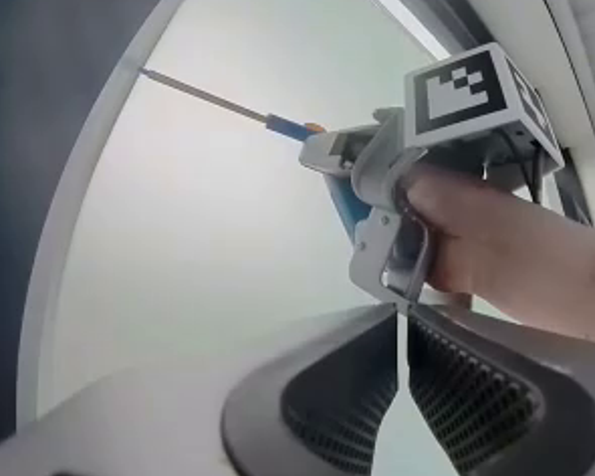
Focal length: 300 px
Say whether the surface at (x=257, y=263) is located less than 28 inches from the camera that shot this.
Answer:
yes
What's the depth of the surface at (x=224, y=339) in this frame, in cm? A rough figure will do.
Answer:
27
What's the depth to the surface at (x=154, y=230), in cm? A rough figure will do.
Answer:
25
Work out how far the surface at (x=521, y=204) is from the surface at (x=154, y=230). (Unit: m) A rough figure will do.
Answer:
0.26
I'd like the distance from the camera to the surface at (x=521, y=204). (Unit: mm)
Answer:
136
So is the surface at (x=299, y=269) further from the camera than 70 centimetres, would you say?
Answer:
no
